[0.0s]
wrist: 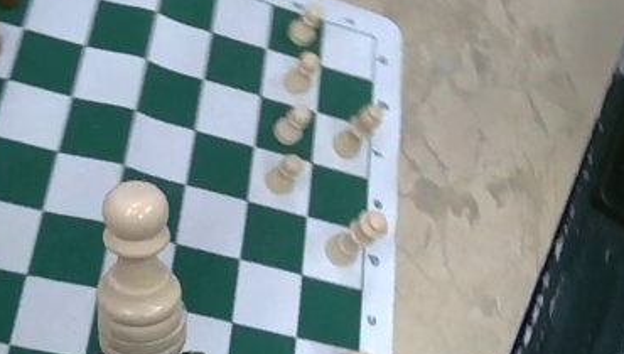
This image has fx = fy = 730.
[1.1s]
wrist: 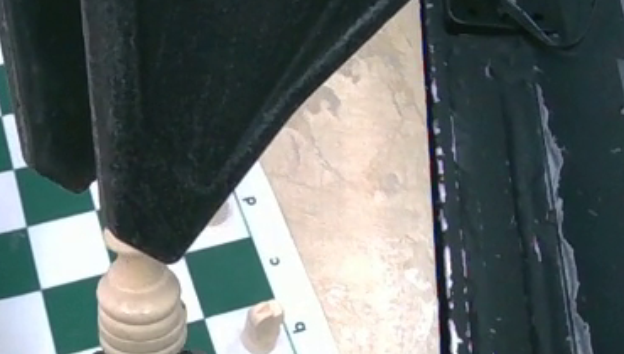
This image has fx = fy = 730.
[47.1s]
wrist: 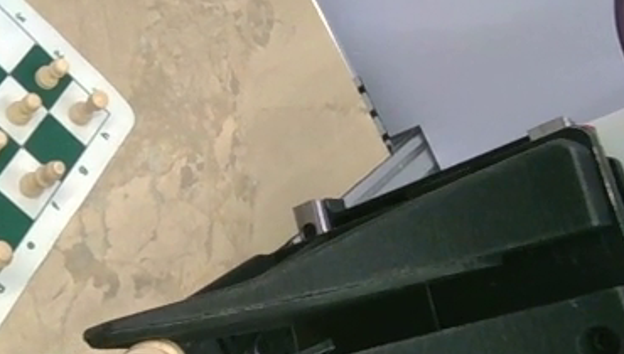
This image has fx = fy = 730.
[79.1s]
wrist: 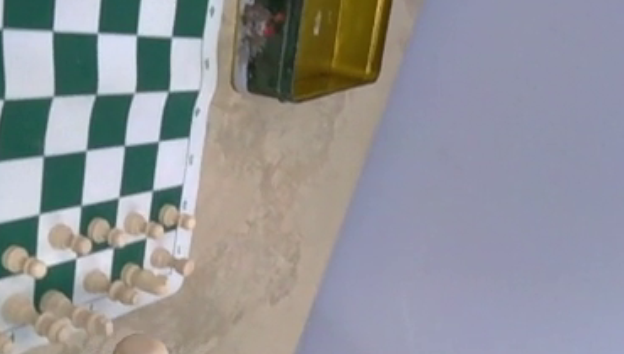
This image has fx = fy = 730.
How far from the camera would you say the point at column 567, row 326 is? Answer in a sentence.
Its depth is about 0.815 m.
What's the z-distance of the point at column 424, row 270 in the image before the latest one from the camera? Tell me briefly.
Roughly 0.176 m from the viewpoint.
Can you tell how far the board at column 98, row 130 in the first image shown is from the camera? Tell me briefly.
Close to 0.399 m.
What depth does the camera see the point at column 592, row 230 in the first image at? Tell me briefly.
Depth: 0.509 m.
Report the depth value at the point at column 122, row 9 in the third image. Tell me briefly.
0.582 m.
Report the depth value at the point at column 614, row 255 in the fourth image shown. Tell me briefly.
Somewhere near 0.820 m.
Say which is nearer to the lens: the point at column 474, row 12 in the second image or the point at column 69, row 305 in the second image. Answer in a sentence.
Pretty sure it's the point at column 69, row 305 in the second image.
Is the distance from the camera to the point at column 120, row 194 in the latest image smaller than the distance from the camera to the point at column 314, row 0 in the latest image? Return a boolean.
true
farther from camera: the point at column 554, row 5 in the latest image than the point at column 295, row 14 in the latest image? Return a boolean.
true
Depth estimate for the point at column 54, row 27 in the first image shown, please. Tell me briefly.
0.419 m from the camera.
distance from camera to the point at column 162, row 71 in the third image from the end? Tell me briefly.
Somewhere near 0.085 m.
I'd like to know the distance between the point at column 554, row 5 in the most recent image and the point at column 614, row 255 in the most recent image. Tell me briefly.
Somewhere around 0.299 m.
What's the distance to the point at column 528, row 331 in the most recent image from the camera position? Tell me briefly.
Somewhere near 0.826 m.
